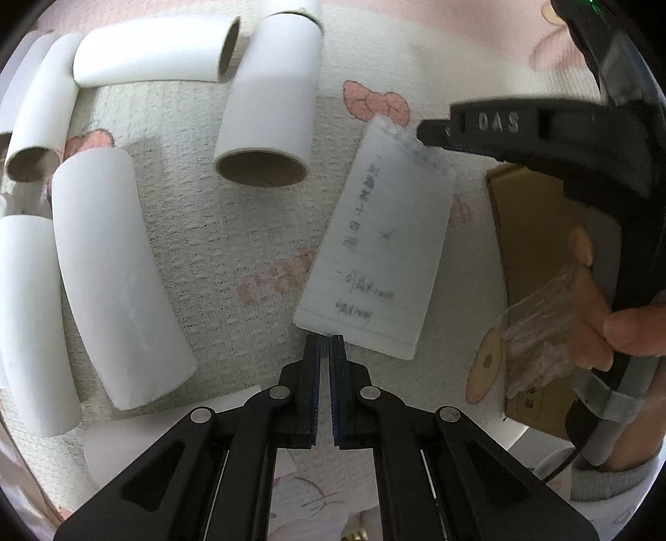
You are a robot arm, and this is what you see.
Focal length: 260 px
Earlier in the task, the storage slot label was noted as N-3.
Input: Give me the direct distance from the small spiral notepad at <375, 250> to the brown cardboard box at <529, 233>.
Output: Between the small spiral notepad at <375, 250> and the brown cardboard box at <529, 233>, the distance is 14.2 cm.
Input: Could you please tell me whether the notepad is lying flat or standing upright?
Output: The notepad is lying flat on the patterned fabric.
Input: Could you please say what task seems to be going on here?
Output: Someone seems to be using a hand-held gripper to handle or sort items such as the white tubes and the notepad.
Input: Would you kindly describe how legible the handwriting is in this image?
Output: The handwriting looks faint and blurry, so it is hard to read.
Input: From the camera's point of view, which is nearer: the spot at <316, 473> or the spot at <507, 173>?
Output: In the comparison between the spot at <316, 473> and the spot at <507, 173>, the closer to the camera is the spot at <316, 473>.
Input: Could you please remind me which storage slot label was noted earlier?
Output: Slot N-3.
